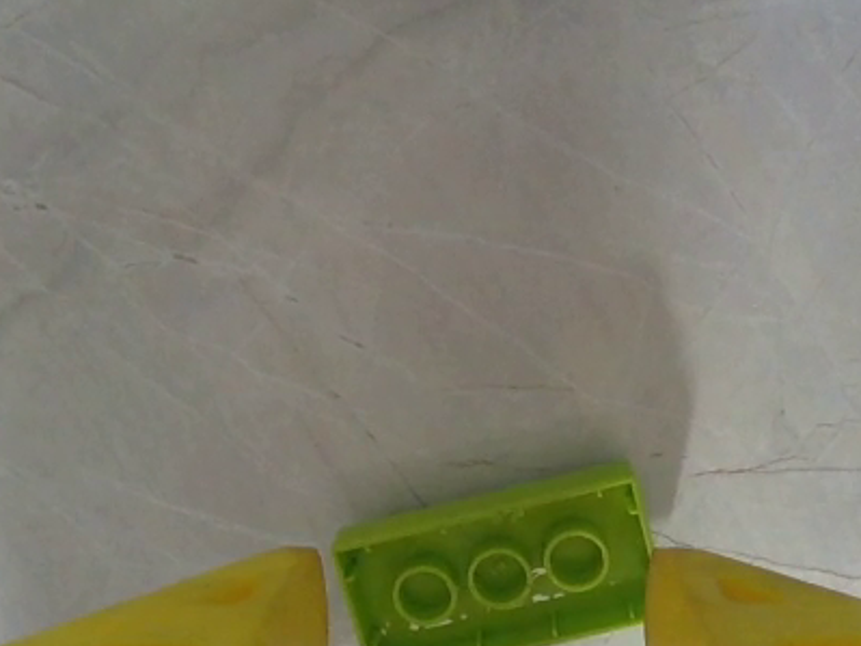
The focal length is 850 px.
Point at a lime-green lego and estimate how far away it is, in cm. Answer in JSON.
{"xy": [490, 571], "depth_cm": 17.5}
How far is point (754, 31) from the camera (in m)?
0.167
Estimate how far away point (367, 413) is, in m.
0.181
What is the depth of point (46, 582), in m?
0.190
